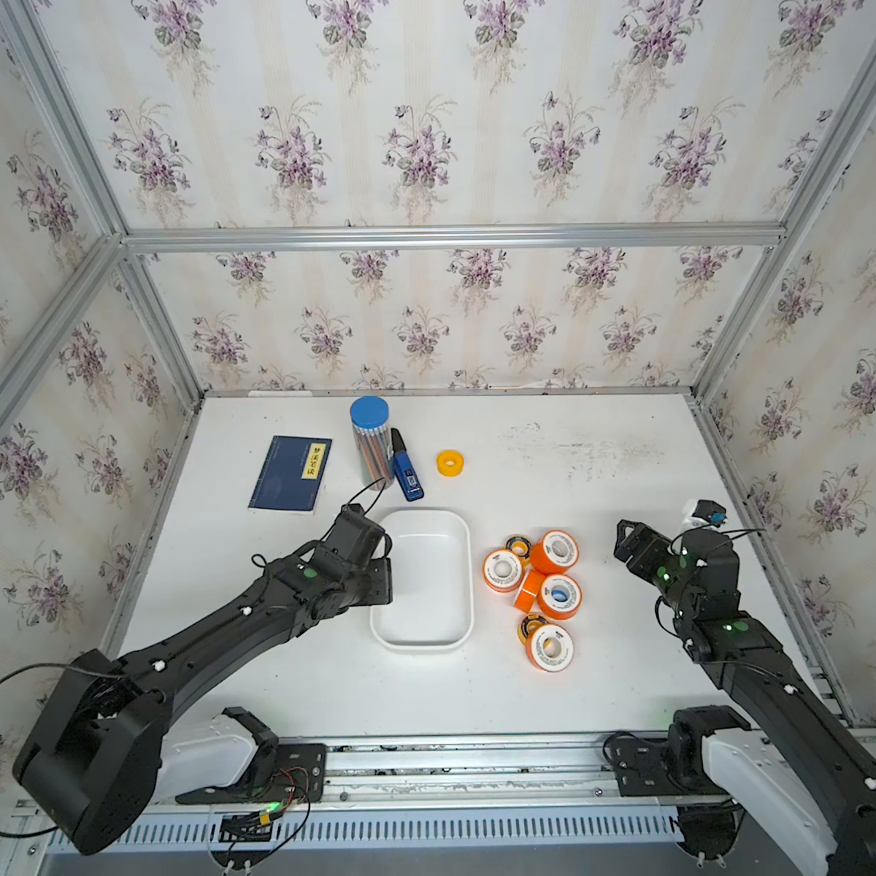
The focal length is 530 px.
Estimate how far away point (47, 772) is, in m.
0.415
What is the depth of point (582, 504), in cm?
108.7
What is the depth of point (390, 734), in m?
0.786
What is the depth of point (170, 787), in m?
0.515
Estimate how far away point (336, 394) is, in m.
1.259
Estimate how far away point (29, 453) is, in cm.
77.2
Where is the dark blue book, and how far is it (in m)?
(294, 467), 1.087 m
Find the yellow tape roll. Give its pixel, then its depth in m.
(450, 463), 1.100 m
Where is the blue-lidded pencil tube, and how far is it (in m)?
(371, 415), 0.936 m
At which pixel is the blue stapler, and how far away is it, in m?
(409, 481), 1.030 m
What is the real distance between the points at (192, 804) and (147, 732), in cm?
43.3
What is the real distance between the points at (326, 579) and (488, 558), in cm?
38.7
